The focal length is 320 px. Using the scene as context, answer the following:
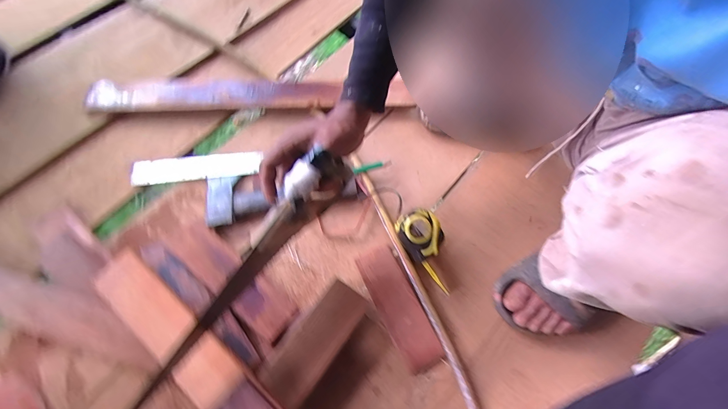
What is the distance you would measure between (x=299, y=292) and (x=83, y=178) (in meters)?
0.46

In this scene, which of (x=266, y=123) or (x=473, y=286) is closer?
(x=473, y=286)

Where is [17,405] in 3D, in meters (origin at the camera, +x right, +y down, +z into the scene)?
(-0.493, 0.287, 0.453)

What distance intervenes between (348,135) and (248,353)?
34.5 centimetres

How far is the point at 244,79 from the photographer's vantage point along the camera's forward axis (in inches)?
26.15

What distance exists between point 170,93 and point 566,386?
0.87m

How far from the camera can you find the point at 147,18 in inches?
28.47

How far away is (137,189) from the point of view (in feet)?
1.93

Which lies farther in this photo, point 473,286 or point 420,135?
point 420,135

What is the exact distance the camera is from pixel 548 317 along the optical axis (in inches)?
18.97

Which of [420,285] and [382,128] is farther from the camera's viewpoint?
[382,128]

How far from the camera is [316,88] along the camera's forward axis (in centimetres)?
64.3

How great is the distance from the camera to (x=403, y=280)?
0.53 metres

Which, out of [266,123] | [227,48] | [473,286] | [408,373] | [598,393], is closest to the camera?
[598,393]

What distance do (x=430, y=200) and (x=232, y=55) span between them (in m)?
0.53

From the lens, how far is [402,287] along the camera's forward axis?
52.1 centimetres

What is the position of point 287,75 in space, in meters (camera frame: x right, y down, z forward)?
(-0.163, -0.274, 0.677)

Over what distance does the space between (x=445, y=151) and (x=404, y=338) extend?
0.35m

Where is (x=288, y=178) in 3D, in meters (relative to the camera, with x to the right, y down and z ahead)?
(-0.080, -0.027, 0.335)

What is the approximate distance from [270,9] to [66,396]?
82.7 cm

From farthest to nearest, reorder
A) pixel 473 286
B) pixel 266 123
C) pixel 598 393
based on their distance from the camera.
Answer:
pixel 266 123, pixel 473 286, pixel 598 393

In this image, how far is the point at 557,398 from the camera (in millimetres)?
468

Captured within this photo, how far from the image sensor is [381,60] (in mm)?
385
